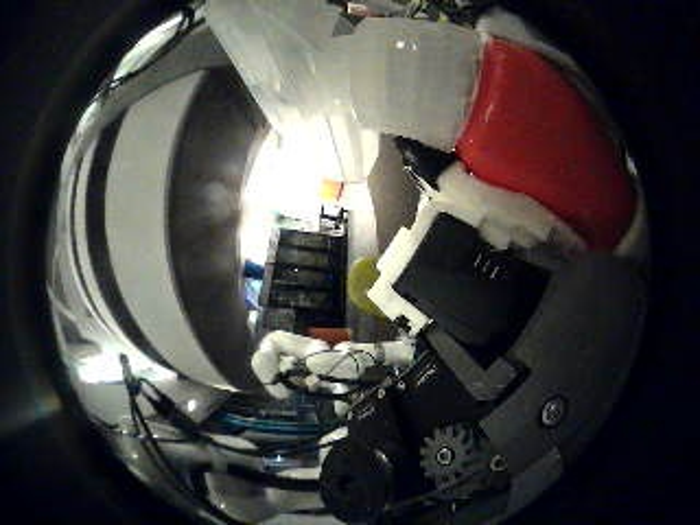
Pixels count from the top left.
farther from camera: the point at column 272, row 364 than the point at column 292, row 261? (Y/N)
Answer: N.
How much further from the lens than the point at column 372, row 355 is the point at column 305, row 300?
Answer: It's 3.13 meters farther away.
distance camera the point at column 197, row 265
Answer: Its depth is about 1.55 meters.
